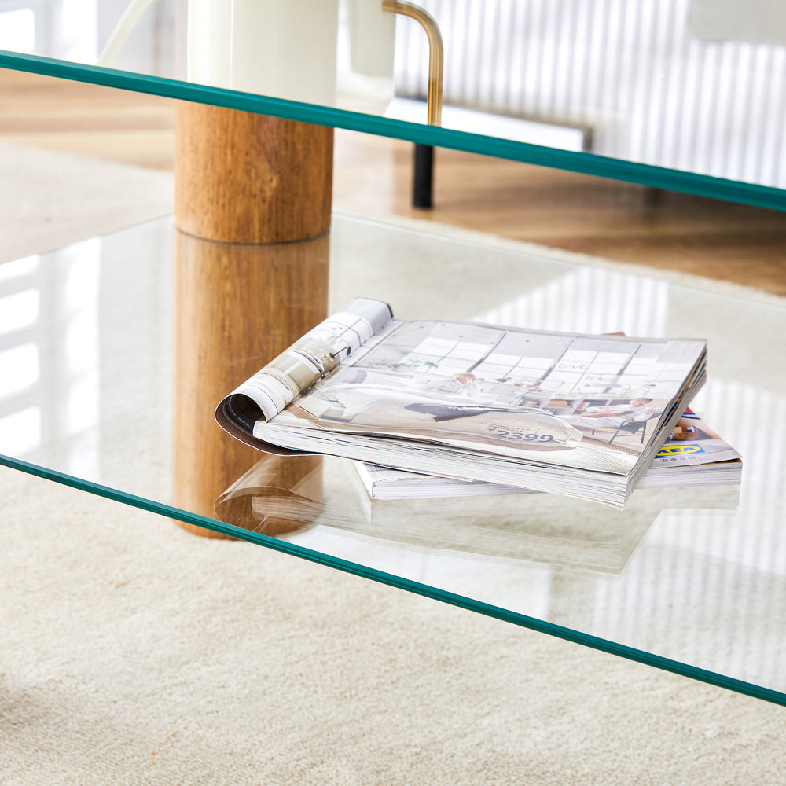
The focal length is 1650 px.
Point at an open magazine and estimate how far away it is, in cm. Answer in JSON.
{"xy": [471, 400], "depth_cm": 90.4}
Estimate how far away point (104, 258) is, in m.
1.164
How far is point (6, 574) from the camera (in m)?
1.101
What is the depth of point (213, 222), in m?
1.164
